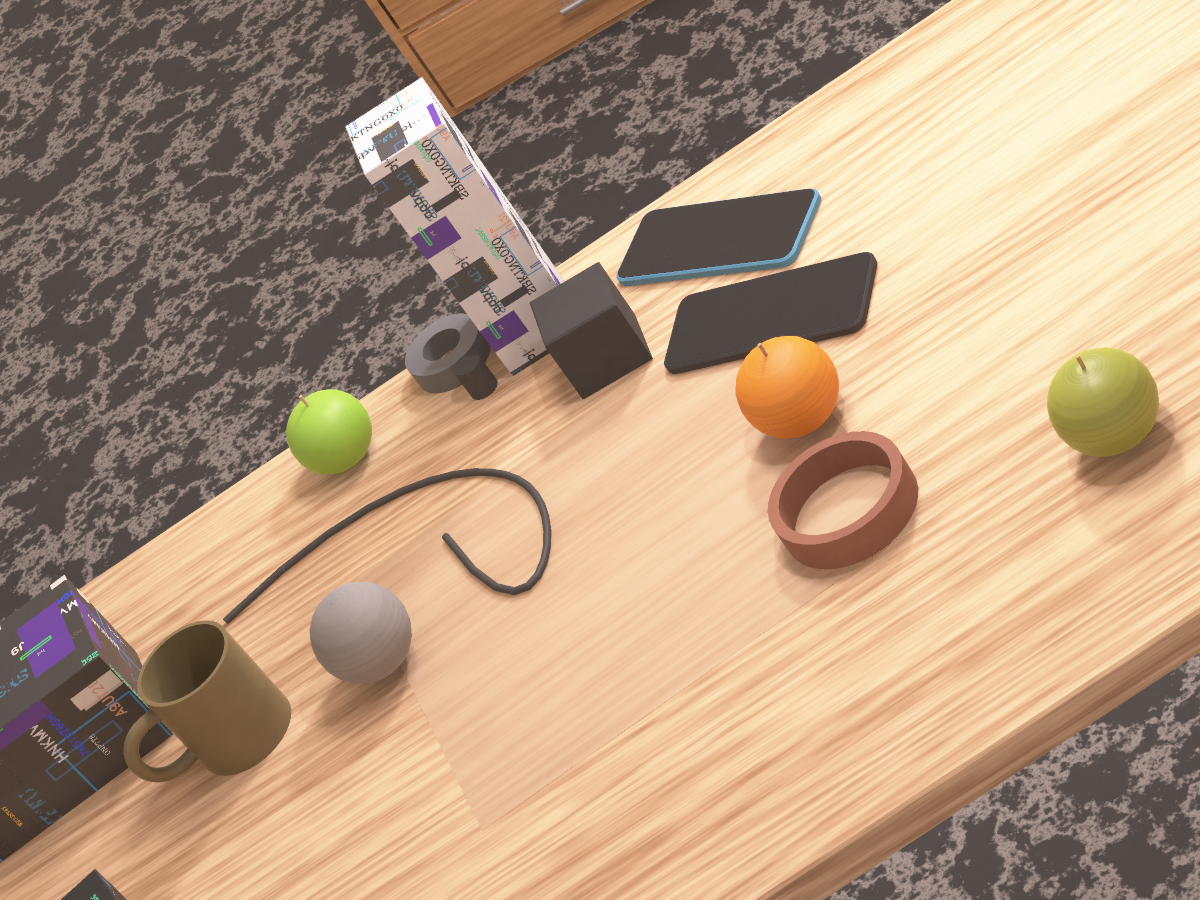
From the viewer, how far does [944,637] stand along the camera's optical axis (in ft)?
5.483

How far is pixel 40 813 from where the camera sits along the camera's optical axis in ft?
6.423

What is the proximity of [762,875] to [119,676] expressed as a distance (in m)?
0.528

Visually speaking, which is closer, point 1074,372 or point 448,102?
point 1074,372

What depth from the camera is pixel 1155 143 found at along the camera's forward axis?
188.1 centimetres

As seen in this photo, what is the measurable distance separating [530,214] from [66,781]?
1881 millimetres

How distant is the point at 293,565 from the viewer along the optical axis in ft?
6.659

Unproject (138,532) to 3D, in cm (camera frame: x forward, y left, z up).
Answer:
(368.4, 59.0, -10.6)

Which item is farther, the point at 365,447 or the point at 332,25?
the point at 332,25

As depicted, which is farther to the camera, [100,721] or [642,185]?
[642,185]

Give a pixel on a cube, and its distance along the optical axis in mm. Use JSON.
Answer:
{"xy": [590, 330], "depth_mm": 1963}

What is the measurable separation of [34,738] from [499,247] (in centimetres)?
45.9

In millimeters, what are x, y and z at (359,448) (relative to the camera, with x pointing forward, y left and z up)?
(2055, 172, 1)

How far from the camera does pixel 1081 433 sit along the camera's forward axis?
1674 mm

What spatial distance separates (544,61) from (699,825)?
2.431 metres

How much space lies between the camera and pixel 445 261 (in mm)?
1989

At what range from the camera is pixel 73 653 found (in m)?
1.930

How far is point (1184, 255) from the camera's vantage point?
1.793 metres
